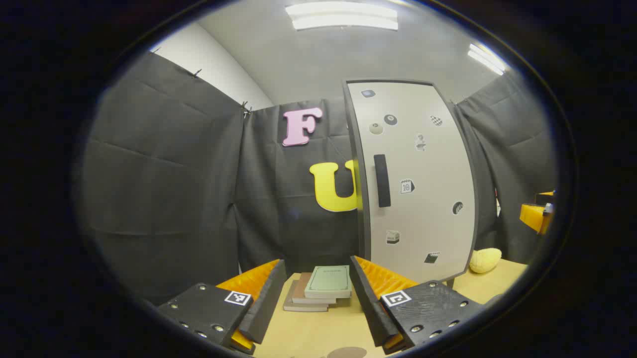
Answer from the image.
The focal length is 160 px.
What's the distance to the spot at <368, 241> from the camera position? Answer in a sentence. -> That's 0.369 metres.
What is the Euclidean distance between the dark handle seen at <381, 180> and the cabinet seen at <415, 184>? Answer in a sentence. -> They're about 0.099 metres apart.
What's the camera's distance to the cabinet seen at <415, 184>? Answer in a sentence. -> The cabinet seen at <415, 184> sits about 0.369 metres away.
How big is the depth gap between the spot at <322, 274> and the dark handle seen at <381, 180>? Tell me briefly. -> About 0.226 metres.
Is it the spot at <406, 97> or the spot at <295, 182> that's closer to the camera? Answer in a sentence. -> The nearer one is the spot at <406, 97>.
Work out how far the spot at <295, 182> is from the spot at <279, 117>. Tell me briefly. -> About 0.620 metres apart.
